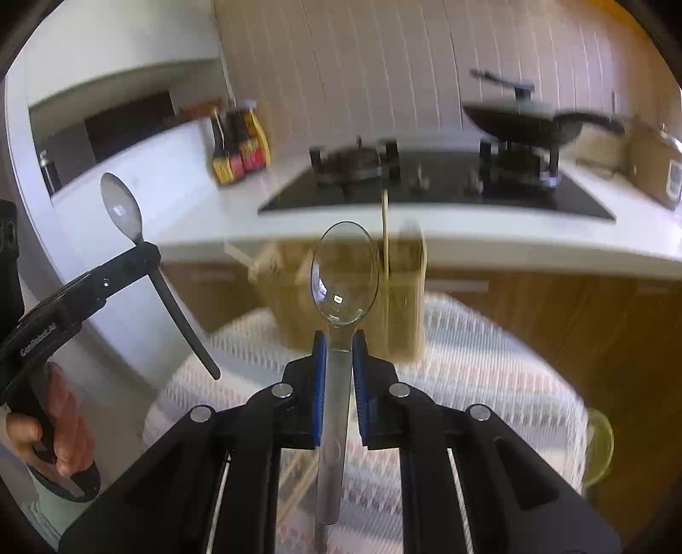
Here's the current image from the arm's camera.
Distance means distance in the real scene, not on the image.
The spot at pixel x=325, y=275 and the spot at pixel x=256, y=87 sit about 98.8 cm from each other.
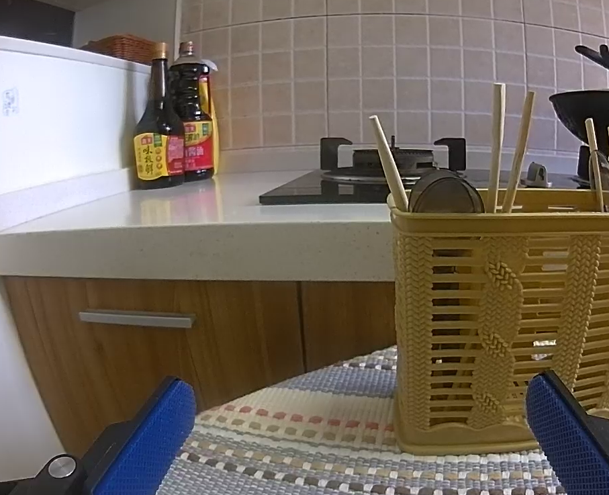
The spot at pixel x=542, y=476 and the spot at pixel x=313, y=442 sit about 14.2 cm from each other.
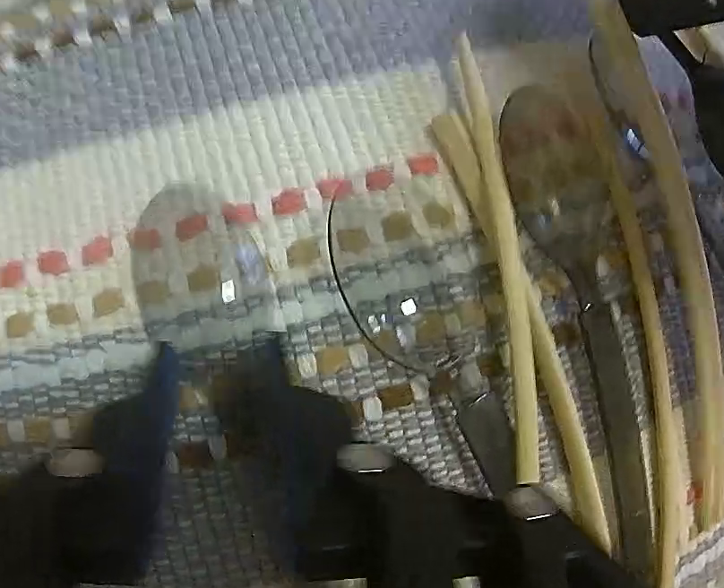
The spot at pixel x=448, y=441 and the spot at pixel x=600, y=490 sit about 5.3 cm from each other.
